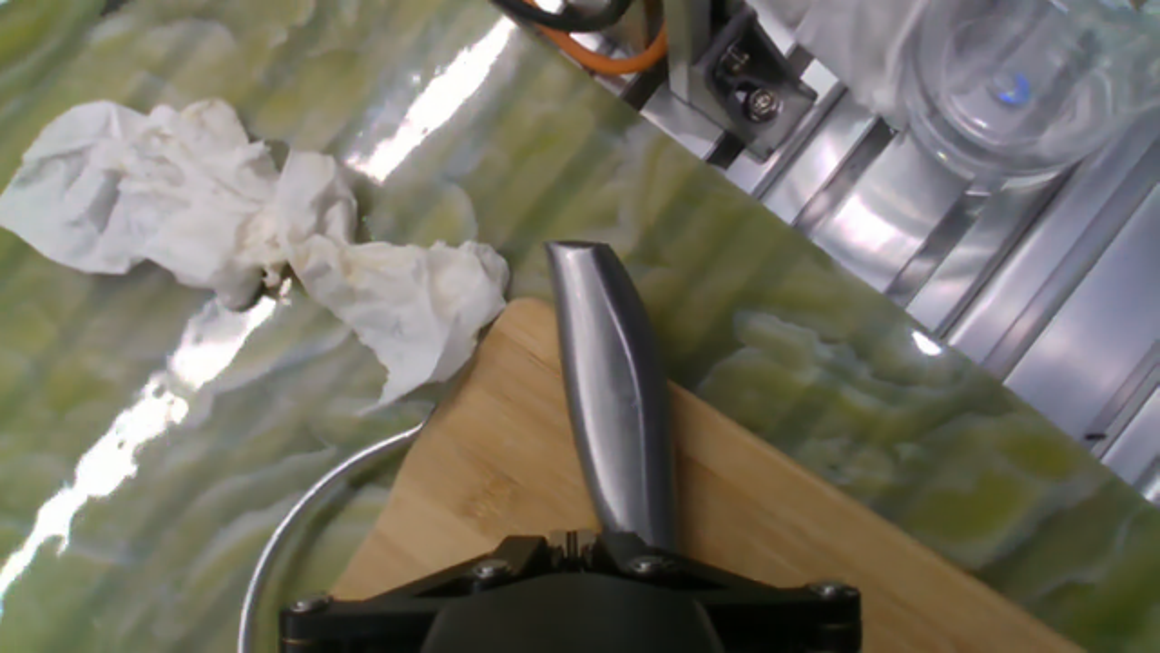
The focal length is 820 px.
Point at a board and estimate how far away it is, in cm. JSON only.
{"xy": [490, 487], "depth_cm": 28.0}
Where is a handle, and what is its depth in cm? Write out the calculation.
Location: (613, 372)
Opposite edges: (568, 402), (666, 387)
Size in the image = sqrt((666 - 568)^2 + (402 - 387)^2) = 99 px
Real size: about 3.1 cm
Distance from the camera = focal length * real size / size in the image = 820 * 3.1 / 99 = 25.7 cm
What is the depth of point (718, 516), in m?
0.27
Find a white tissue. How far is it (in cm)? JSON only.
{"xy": [154, 187], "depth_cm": 31.1}
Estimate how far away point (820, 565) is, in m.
0.26
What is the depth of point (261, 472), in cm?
30.9
